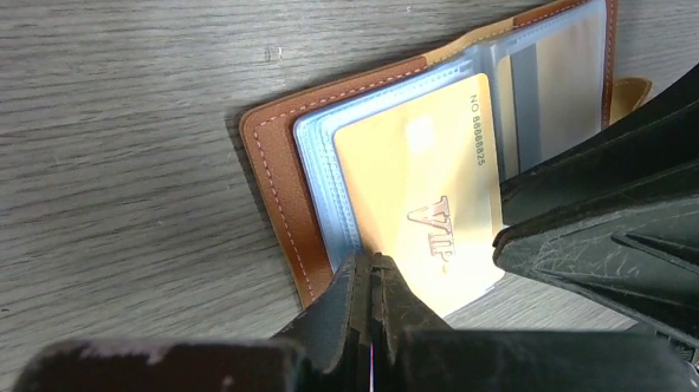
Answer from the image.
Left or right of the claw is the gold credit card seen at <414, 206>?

right

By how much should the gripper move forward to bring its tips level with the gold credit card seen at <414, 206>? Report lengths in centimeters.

Close to 1.5 cm.

